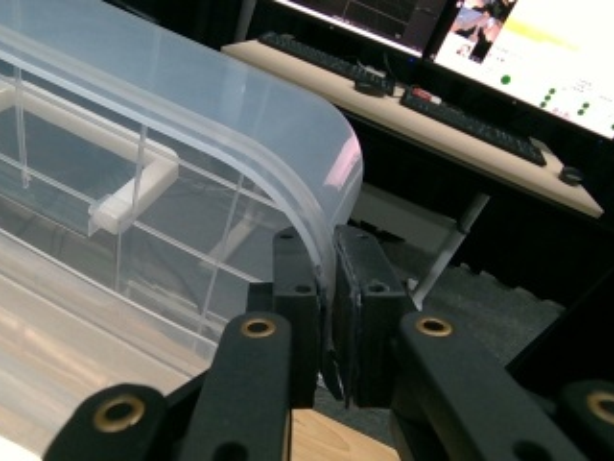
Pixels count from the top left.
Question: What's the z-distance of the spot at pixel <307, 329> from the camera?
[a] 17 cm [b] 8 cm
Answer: b

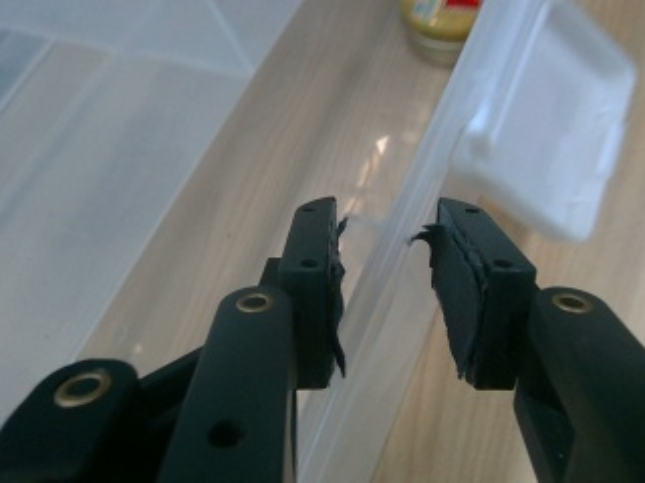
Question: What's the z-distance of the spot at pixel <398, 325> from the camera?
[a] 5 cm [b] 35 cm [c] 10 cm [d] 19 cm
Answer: d

